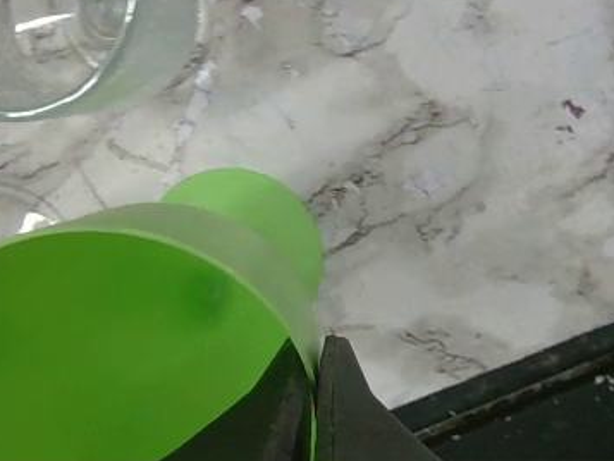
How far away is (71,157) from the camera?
282mm

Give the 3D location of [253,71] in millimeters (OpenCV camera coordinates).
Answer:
(-21, -63, 271)

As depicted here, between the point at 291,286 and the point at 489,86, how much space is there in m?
0.154

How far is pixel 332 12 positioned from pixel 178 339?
0.486 feet

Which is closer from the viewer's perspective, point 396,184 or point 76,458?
point 76,458

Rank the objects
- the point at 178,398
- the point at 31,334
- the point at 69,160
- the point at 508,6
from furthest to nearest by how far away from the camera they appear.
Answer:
the point at 69,160 → the point at 508,6 → the point at 178,398 → the point at 31,334

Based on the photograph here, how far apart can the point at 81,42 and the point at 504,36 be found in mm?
165

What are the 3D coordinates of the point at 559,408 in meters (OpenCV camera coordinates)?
(0.114, 0.080, 0.293)

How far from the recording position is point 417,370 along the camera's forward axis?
0.293m

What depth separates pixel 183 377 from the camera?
17.8cm

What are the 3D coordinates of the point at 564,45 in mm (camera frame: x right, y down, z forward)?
(102, -73, 262)

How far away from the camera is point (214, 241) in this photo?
0.137 m

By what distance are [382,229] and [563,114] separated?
3.40 inches

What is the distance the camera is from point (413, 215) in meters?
0.279

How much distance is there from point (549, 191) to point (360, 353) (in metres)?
0.106

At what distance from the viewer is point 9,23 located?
0.879 ft

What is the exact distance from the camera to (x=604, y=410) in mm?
292

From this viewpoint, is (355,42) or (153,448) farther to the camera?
(355,42)

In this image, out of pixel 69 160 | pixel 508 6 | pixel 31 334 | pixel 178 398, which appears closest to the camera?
pixel 31 334

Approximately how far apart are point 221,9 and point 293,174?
69mm

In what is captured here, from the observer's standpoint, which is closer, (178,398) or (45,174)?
(178,398)

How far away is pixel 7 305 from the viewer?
0.145m

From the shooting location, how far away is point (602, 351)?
28.7 cm
